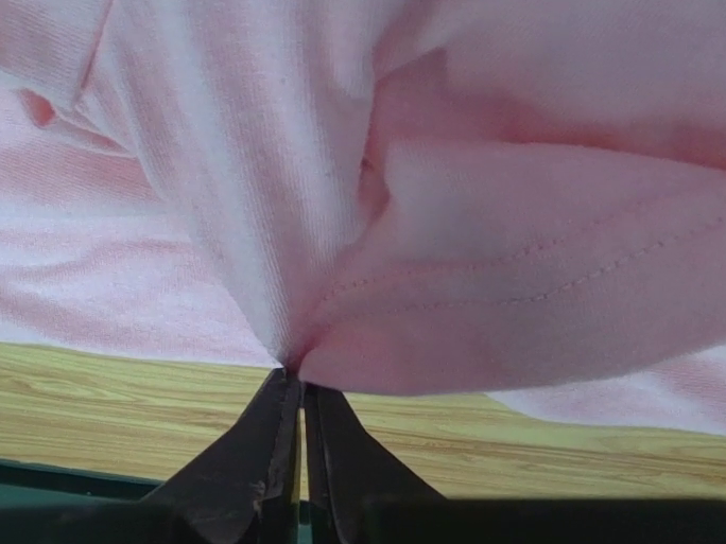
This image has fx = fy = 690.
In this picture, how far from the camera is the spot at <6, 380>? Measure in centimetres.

23.3 centimetres

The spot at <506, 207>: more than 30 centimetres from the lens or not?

no

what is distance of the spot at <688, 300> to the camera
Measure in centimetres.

13.4 centimetres

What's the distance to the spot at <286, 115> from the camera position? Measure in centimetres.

11.9 centimetres

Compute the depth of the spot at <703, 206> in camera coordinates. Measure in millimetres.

129 millimetres

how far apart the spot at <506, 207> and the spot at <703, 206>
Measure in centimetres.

3.4 centimetres

